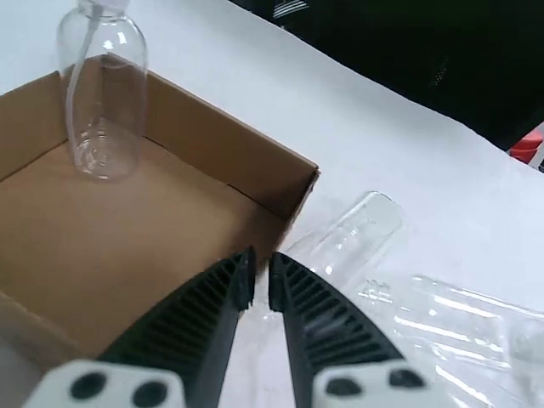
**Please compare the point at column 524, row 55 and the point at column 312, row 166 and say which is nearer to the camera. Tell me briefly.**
That's the point at column 312, row 166.

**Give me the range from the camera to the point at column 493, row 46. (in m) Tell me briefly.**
Approximately 0.427 metres.

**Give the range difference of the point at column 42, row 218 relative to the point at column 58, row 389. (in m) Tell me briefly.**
My estimate is 0.136 metres.

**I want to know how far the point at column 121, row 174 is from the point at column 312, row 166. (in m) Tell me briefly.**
Somewhere around 0.119 metres.

